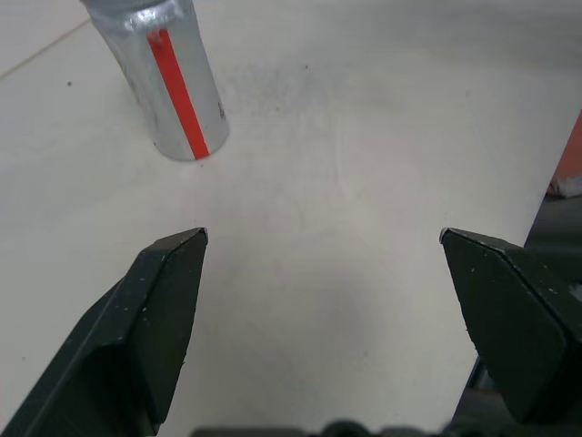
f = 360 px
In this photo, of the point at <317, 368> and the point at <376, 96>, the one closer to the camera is the point at <317, 368>.
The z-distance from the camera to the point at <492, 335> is 0.078 metres.
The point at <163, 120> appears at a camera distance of 0.205 metres.
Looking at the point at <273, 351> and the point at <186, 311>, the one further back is the point at <273, 351>.
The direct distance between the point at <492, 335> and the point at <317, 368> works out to 0.099 metres.
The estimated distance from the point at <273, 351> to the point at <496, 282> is 0.114 metres.
